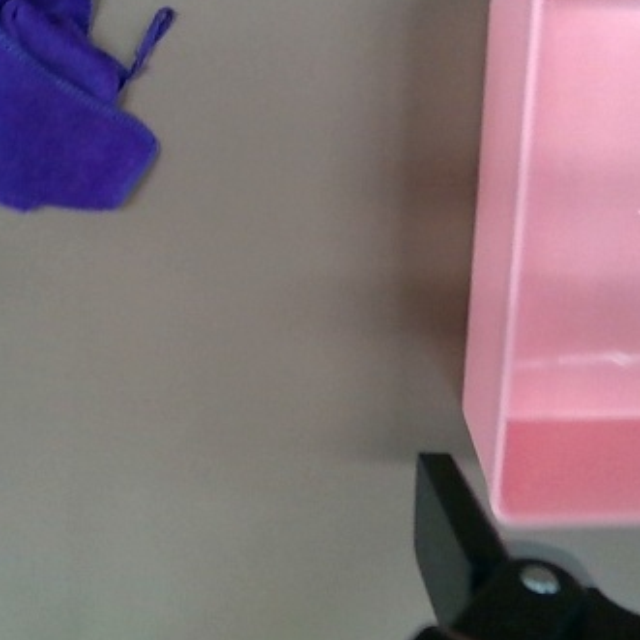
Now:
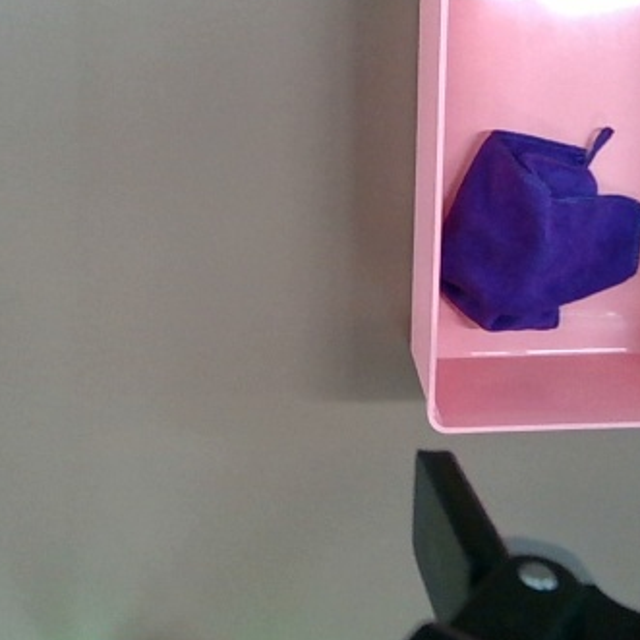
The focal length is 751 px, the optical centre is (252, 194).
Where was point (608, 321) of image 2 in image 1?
out of view
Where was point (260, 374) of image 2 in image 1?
[290, 432]
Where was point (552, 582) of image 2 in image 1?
on the gripper
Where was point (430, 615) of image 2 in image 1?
on the gripper
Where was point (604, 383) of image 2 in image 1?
out of view
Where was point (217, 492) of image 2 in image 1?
[240, 557]
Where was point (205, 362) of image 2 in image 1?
[229, 419]
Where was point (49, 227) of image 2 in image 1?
[51, 269]
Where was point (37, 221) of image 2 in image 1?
[37, 262]
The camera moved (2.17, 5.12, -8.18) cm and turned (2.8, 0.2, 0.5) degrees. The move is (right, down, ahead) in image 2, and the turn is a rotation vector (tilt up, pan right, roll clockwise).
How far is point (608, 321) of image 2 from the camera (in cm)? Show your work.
Match in image 1: out of view, so can't triangulate
Estimated depth ≈ 60.8 cm
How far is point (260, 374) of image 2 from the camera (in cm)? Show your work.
Match in image 1: (290, 432)
Lens distortion: small
With the camera's turn undone = (290, 432) rotated by (-2.8, -0.2, -0.5) degrees = (290, 473)
Disparity in y = 473 − 374 = 99 px
Pixels from centre = 473 − 194 = 279 px
Depth = (focal length × move down − pixels from centre × move ahead) / disparity = (751 × 5.12 − 279 × (-8.18)) / 99 = (3845.12 − (-2282.22)) / 99 = 6127.34 / 99 = 61.9 cm
